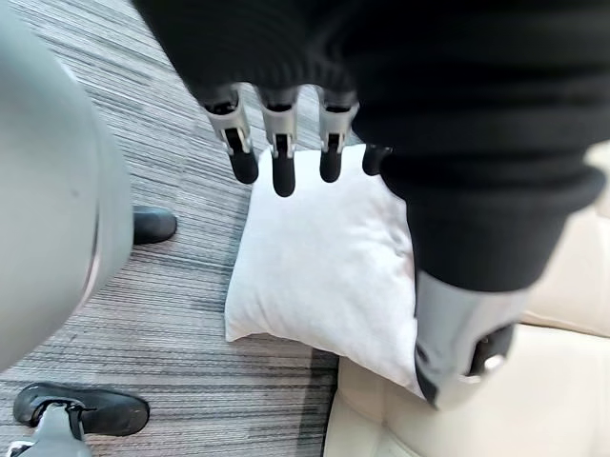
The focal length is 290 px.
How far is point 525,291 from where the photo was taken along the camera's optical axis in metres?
0.068

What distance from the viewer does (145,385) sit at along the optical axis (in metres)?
0.497

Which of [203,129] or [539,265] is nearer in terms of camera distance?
[539,265]

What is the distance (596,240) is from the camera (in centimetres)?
47.2

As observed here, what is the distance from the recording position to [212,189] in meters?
0.580

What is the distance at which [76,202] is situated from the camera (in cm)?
19.2

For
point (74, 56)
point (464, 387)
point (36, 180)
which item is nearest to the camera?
point (464, 387)

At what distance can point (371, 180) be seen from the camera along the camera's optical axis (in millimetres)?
426

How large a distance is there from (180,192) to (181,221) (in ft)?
0.181

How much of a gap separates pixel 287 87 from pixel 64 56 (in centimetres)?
64.5

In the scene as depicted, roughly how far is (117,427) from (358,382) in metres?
0.411

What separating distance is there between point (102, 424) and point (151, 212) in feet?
1.145

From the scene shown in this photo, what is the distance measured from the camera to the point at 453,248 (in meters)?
0.065

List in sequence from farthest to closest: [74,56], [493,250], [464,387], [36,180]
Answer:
[74,56] → [36,180] → [464,387] → [493,250]

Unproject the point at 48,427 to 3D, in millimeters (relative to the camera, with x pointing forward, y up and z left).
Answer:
(406, -277, 384)

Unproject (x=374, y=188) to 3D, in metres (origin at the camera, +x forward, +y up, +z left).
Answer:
(0.421, 0.071, -0.088)

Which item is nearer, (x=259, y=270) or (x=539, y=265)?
(x=539, y=265)

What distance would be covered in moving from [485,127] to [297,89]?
9.5 cm

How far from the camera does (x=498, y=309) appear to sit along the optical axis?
0.229ft

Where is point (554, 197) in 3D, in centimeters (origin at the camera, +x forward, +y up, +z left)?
(5.5, 0.7, -4.5)

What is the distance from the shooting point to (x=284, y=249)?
0.476 metres

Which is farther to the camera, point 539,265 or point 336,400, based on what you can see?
point 336,400

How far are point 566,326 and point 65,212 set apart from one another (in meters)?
0.609
